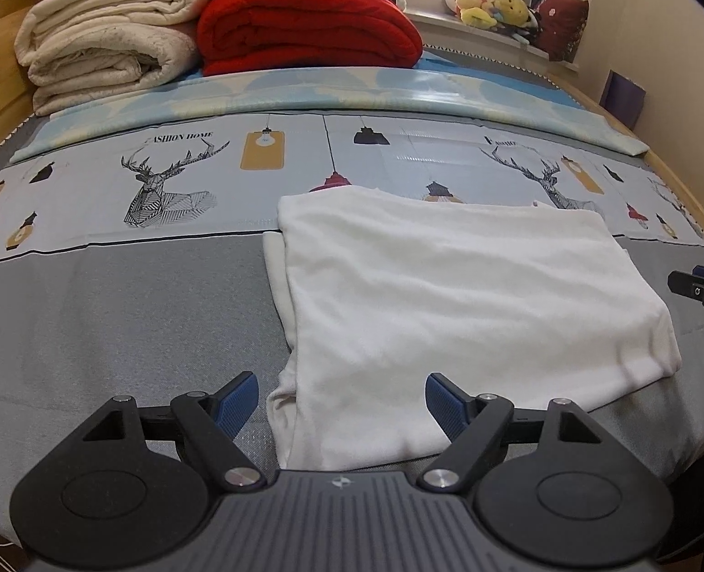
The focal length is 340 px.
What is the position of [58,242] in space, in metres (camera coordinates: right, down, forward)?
(-0.379, -0.061, 0.313)

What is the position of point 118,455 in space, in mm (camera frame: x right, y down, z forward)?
(-52, 38, 55)

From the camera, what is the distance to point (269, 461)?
20.7 centimetres

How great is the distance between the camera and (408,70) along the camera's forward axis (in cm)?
75.1

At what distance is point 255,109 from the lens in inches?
21.70

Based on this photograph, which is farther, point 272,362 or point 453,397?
point 272,362

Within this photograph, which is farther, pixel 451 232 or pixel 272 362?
pixel 451 232

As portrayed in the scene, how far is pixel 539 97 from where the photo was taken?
0.883 m

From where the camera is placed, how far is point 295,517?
1.90 inches

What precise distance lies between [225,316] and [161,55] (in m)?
0.721

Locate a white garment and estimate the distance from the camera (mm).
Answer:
[444,293], 300 mm

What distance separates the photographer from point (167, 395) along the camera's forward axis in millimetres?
227

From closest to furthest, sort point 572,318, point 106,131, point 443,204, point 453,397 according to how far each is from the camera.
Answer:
point 453,397
point 572,318
point 443,204
point 106,131

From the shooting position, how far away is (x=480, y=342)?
11.03 inches

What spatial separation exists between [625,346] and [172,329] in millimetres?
470

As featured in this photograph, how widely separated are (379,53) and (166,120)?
550 mm

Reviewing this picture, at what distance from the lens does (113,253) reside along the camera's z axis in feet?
1.019

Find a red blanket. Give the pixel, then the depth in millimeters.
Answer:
(307, 33), 651 millimeters

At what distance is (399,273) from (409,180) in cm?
19.3
